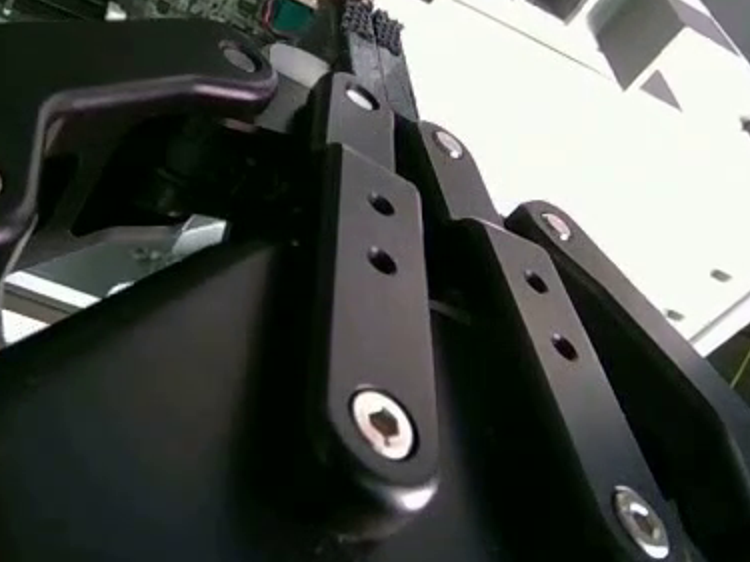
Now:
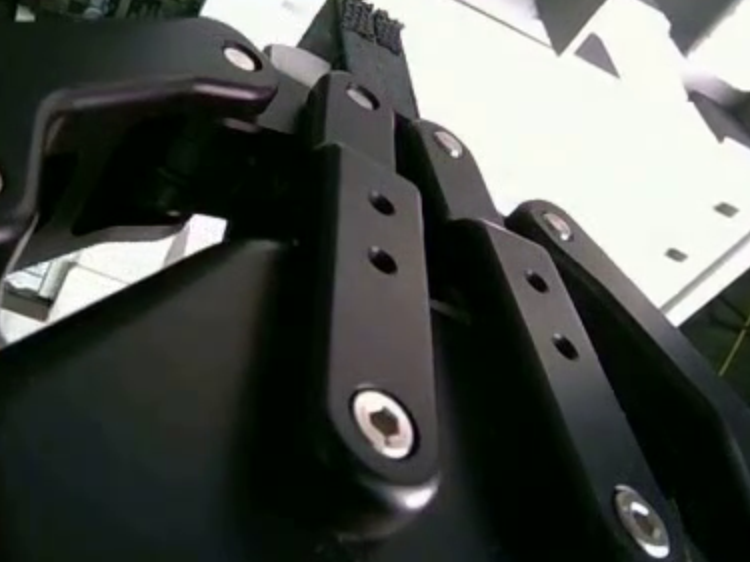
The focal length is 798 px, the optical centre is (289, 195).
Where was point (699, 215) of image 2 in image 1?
[745, 237]
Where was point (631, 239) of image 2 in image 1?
[678, 261]
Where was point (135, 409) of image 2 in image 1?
on the gripper
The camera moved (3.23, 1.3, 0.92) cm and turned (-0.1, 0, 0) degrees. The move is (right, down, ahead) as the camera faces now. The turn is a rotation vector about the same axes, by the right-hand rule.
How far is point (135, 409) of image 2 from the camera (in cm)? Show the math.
In image 1: it moves with the camera, so can't triangulate
Estimated depth ~ 6.8 cm
